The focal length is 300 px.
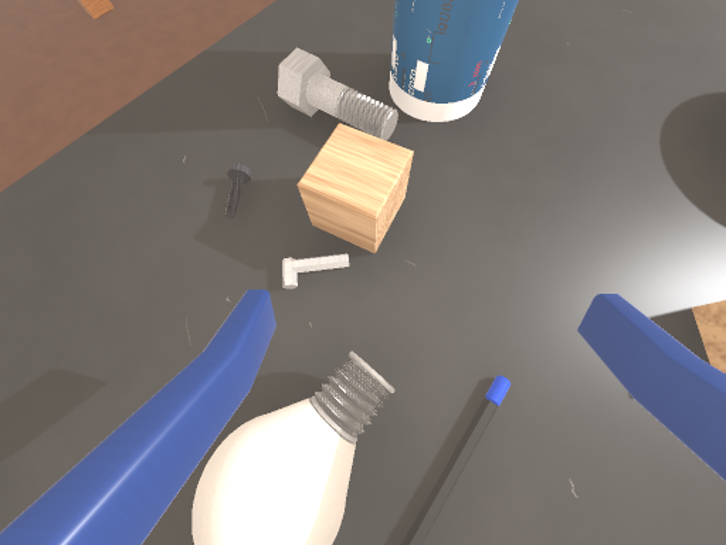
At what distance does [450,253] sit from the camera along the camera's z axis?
175 millimetres

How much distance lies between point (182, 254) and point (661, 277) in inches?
10.93

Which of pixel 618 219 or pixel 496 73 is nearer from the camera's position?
pixel 618 219

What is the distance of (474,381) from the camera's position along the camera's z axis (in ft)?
0.496

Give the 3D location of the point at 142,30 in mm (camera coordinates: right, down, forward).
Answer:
(-885, -971, 1189)

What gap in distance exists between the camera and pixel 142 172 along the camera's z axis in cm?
19.9

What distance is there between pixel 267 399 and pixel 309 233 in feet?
0.311

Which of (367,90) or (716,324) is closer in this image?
(716,324)

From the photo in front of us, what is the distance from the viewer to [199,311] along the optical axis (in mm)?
167

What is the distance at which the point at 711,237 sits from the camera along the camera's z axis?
0.571ft

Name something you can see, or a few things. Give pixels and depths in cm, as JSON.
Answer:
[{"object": "block", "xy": [356, 186], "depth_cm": 14.1}, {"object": "hex key", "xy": [309, 266], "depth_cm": 16.7}, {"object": "bulb", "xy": [288, 467], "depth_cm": 9.7}, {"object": "bolt", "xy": [331, 95], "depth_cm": 18.7}]

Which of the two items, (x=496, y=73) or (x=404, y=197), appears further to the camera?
(x=496, y=73)

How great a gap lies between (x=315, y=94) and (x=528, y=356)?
0.200 meters

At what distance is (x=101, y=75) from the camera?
1.109m

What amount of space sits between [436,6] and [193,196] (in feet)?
0.569

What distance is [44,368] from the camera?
0.158 metres

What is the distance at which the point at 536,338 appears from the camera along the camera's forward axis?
6.20 inches

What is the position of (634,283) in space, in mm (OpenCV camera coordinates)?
(152, 6, 166)
